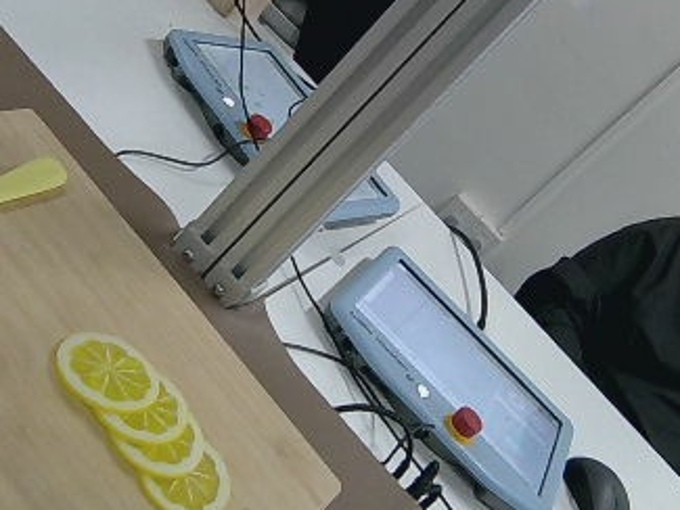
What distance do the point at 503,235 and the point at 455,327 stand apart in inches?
60.90

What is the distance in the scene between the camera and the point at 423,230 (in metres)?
1.294

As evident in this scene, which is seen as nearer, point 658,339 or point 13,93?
point 13,93

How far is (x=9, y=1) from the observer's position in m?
0.970

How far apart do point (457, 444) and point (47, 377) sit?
1.642ft

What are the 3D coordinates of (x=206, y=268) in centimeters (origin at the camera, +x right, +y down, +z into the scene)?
(-9.3, 0.9, 67.0)

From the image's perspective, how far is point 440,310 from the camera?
1.092 meters

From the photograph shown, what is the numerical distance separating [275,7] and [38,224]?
3.509ft

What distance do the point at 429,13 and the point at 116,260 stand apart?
0.807 feet

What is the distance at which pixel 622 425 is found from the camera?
130.2 centimetres

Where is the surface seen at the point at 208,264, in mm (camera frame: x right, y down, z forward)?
(-91, 6, 668)

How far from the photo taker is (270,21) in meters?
1.514

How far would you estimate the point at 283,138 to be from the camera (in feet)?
2.047

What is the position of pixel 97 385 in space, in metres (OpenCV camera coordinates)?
(-0.128, 0.069, 0.515)

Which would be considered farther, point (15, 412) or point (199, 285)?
point (199, 285)

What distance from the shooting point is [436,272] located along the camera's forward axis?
1231mm

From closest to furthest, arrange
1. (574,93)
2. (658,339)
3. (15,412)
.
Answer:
1. (15,412)
2. (658,339)
3. (574,93)

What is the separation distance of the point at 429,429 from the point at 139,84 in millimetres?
474

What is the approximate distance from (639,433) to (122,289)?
929mm

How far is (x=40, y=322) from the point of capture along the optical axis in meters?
0.529

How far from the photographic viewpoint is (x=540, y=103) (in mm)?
2464

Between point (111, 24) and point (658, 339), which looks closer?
point (111, 24)

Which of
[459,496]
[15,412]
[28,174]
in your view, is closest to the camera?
[15,412]
